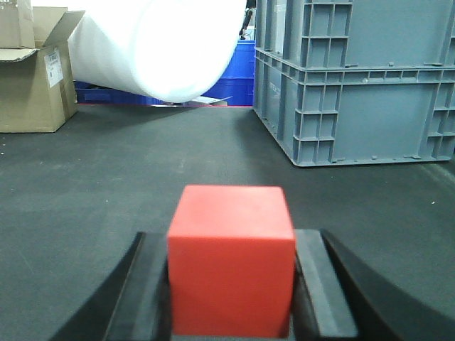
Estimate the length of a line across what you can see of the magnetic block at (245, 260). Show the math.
Actual size ≈ 3.1 cm
Opposite edges: (168, 259), (294, 262)
Size in pixels = √((294 − 168)² + (262 − 259)²) = 126 px
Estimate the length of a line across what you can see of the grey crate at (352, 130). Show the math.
Actual size ≈ 23.2 cm
Opposite edges: (350, 164), (358, 70)
Size in pixels = √((358 − 350)² + (164 − 70)²) = 94 px
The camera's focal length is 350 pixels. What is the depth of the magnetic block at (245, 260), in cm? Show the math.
Distance from the camera = focal length × actual size ÷ size in pixels = 350 × 3.1 ÷ 126 = 8.6 cm
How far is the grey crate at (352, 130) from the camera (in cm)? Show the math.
Distance from the camera = focal length × actual size ÷ size in pixels = 350 × 23.2 ÷ 94 = 86.4 cm
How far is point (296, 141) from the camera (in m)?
0.878
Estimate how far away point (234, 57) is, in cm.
163.9
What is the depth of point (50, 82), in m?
1.090
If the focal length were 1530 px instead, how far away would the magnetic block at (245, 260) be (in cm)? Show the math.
Distance from the camera = focal length × actual size ÷ size in pixels = 1530 × 3.1 ÷ 126 = 37.6 cm
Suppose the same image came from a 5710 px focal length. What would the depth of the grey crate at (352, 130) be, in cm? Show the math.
Distance from the camera = focal length × actual size ÷ size in pixels = 5710 × 23.2 ÷ 94 = 1409.3 cm
